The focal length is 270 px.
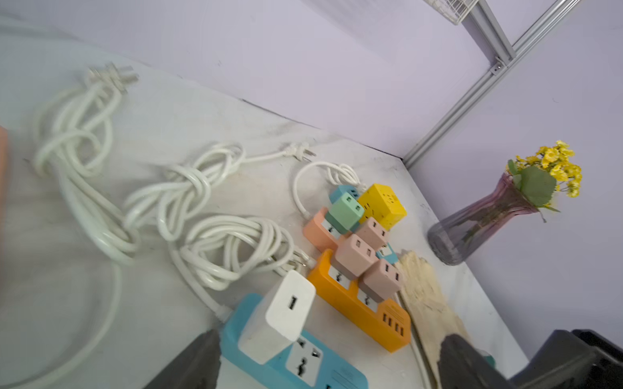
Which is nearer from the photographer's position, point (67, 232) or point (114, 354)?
point (114, 354)

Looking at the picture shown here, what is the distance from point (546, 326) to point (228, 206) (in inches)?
29.28

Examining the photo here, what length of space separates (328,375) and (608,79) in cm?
80.5

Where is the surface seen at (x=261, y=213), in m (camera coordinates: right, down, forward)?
(-0.070, 0.026, 0.390)

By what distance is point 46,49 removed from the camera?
36.0 centimetres

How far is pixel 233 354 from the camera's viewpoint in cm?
24.6

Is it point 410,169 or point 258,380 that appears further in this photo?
point 410,169

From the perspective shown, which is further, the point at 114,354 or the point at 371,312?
the point at 371,312

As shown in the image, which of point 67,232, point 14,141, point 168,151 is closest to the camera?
point 67,232

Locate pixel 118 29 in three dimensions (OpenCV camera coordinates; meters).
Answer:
(-0.267, -0.216, 0.401)

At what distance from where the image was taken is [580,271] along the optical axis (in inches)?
21.46

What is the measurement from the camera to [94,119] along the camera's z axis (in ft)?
0.91

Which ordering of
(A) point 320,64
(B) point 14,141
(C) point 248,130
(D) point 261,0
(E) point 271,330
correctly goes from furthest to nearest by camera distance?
(A) point 320,64 > (C) point 248,130 > (D) point 261,0 > (B) point 14,141 > (E) point 271,330

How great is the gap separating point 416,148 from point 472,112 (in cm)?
18.7

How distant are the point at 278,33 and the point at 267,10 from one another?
38mm

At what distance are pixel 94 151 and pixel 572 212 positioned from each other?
33.87 inches

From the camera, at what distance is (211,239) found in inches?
11.72

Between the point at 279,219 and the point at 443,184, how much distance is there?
0.61m

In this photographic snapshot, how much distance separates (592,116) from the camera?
1.823 ft

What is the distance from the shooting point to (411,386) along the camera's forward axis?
1.145ft

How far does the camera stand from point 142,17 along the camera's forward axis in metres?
0.40

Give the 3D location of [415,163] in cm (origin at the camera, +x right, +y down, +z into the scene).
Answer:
(35.1, -9.8, 88.1)

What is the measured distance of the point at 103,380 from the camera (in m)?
0.21
